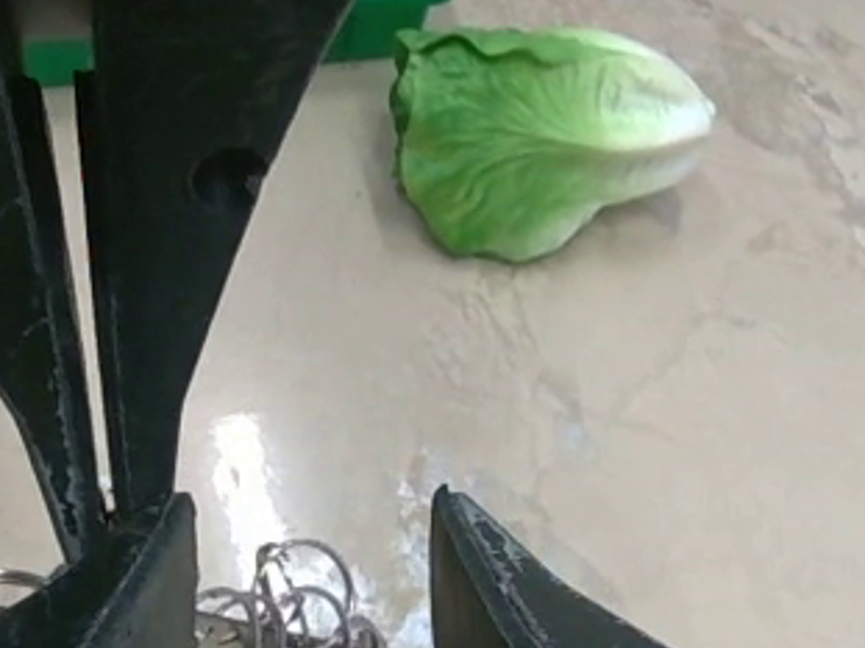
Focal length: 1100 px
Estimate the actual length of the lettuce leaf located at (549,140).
It's about 168 mm long.
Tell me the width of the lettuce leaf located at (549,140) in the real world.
Best guess: 119 mm.
